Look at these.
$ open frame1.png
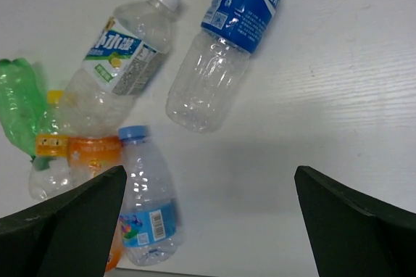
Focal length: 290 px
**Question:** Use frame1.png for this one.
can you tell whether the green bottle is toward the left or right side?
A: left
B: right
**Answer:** A: left

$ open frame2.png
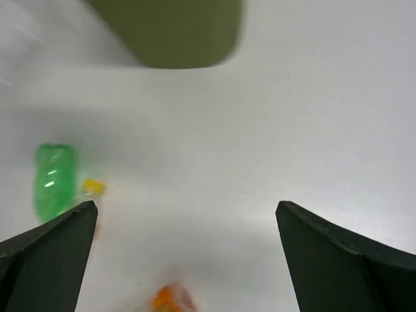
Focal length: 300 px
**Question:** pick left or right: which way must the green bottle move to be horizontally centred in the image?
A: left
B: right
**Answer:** B: right

